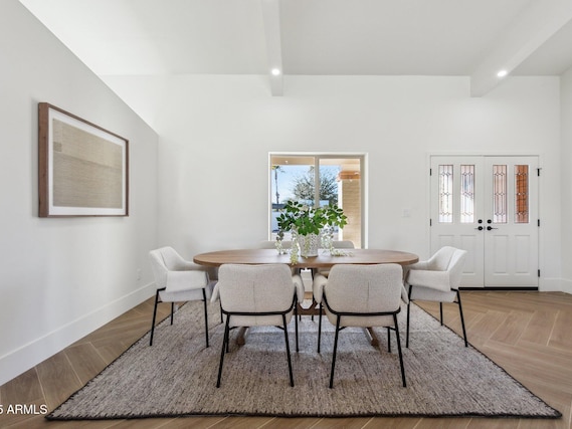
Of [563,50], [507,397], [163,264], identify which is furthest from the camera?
[563,50]

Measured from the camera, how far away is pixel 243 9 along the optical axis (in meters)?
2.84

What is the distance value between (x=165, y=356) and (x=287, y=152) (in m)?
2.93

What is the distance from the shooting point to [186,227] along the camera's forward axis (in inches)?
162

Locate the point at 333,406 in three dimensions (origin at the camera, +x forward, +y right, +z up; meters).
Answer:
(1.57, 0.27, -1.07)

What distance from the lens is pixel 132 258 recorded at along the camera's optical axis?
3.43 meters

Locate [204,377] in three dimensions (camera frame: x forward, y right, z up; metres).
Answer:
(1.90, -0.53, -1.08)

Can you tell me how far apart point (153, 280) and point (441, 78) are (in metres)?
5.01

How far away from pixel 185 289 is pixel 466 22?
3.90 metres

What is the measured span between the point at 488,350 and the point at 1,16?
4.17 metres

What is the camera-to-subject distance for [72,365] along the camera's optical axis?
2090mm

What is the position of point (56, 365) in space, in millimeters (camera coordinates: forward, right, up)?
(2087, -1629, -1074)

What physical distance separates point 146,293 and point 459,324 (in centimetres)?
363

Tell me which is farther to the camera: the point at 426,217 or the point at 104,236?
the point at 426,217

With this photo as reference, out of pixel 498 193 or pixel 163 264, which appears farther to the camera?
pixel 498 193

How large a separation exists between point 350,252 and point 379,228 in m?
1.69

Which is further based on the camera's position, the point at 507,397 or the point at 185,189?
the point at 185,189

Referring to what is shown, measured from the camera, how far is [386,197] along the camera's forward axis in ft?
13.4

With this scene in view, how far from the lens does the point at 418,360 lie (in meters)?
2.06

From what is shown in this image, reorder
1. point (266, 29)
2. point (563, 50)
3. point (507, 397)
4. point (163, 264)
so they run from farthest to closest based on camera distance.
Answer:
point (563, 50) > point (266, 29) > point (163, 264) > point (507, 397)

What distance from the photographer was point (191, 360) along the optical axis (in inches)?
83.9

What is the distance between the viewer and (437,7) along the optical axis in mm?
2767

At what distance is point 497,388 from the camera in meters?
1.70
